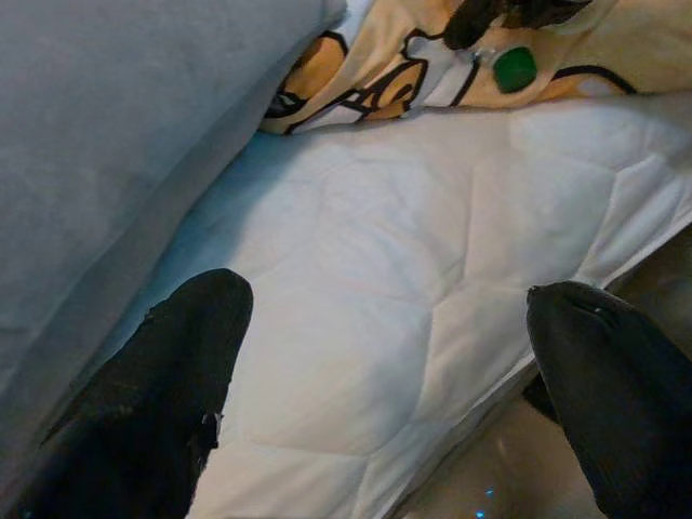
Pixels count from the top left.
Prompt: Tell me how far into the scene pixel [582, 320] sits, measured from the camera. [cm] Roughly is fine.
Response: Close to 8 centimetres.

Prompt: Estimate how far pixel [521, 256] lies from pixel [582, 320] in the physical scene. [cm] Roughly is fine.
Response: About 26 centimetres apart.

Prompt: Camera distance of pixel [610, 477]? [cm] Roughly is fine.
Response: 7 centimetres or so.

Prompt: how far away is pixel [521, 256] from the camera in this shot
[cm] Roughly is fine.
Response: Looks like 33 centimetres.

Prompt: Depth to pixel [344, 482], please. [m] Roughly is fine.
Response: Maybe 0.29 metres.

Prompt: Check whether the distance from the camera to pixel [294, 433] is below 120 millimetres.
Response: no

